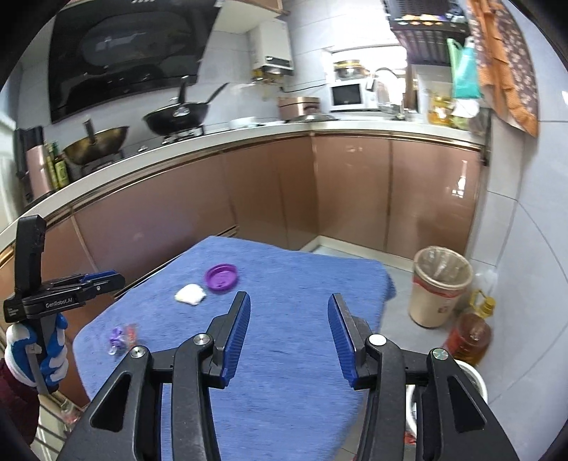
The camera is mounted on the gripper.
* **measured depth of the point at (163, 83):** 85 cm
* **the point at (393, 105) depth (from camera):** 112 cm
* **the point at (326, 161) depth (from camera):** 116 cm
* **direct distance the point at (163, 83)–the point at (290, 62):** 105 cm
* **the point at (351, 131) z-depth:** 98 cm
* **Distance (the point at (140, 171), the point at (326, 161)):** 94 cm
